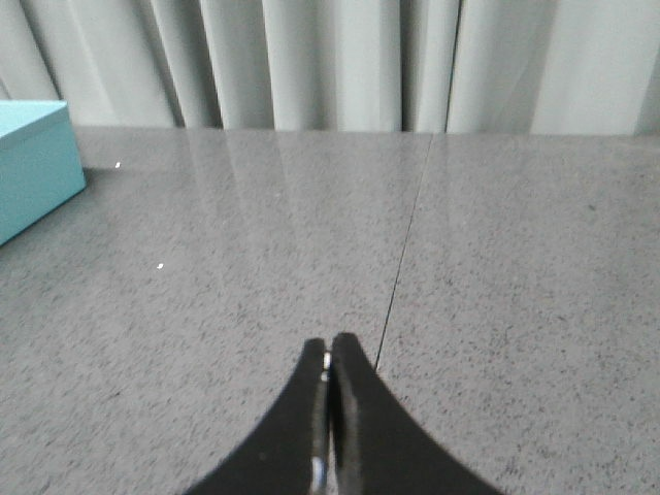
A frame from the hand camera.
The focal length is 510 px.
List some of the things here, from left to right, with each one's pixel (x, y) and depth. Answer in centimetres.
1. light blue box: [40, 164], 55.1 cm
2. white curtain: [454, 66], 64.2 cm

